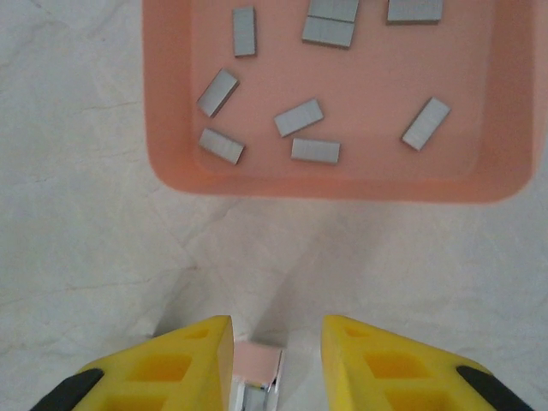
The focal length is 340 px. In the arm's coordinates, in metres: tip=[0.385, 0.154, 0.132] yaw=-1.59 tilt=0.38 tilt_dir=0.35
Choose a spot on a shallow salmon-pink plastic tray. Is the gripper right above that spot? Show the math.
Shallow salmon-pink plastic tray: pixel (325, 190)
Spot straight below the gripper: (301, 244)
Gap right in the picture: about 0.014 m
Gap up in the picture: about 0.035 m
Picture right, in the arm's axes = (cos(yaw), sin(yaw)) = (cos(-1.59), sin(-1.59)) = (-0.019, -1.000)
Picture up, in the arm's axes = (-sin(yaw), cos(yaw)) = (1.000, -0.019)
Move = gap right * picture right + gap up * picture up = 0.014 * (-0.019, -1.000) + 0.035 * (1.000, -0.019) = (0.035, -0.015) m
Target = tip + move = (0.385, 0.154) + (0.035, -0.015) = (0.420, 0.139) m
Length of the move = sqrt(0.035^2 + (-0.015)^2) = 0.038 m
Lined up (within 0.02 m)? 0.038 >= 0.02, so no
